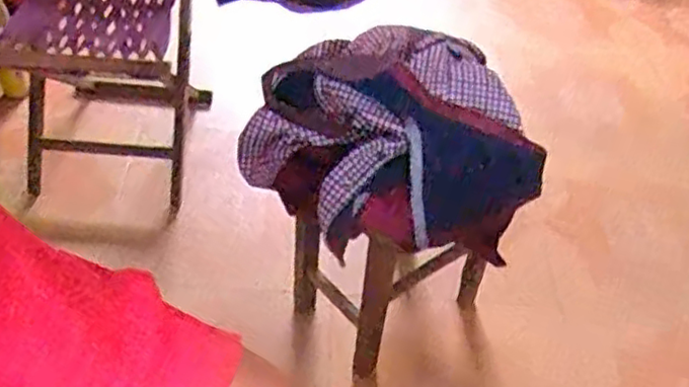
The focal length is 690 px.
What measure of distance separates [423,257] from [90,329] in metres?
0.939

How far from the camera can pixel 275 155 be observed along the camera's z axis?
108.6 centimetres

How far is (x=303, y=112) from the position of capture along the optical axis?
3.507 feet

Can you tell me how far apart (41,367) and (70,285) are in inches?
1.55

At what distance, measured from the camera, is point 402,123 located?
1.038 m

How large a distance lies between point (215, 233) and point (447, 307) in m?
0.677

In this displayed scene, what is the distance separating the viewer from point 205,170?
1922mm

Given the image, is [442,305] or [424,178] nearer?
[424,178]

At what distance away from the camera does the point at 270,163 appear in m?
1.096

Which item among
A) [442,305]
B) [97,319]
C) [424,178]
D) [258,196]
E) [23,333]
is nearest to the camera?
[23,333]

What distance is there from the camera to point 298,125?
1.068m

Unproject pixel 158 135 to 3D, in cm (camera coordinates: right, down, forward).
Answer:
(-46.3, -14.5, 171.0)

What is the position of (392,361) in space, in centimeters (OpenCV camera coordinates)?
(11.6, 40.6, 166.2)

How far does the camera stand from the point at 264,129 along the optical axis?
1080 mm

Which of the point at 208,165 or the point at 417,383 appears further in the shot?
the point at 208,165

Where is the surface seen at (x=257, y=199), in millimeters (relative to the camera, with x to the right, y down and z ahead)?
(-237, 15, 1877)

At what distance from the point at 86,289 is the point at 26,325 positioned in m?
0.039

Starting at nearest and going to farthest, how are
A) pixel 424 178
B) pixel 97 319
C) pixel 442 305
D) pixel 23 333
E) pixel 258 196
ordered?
pixel 23 333, pixel 97 319, pixel 424 178, pixel 442 305, pixel 258 196

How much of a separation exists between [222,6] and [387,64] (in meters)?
1.488

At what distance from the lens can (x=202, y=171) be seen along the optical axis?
1.924 metres

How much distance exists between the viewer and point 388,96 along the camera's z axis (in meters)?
1.065

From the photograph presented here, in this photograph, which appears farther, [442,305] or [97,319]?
[442,305]

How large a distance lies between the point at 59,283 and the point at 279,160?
30.55 inches
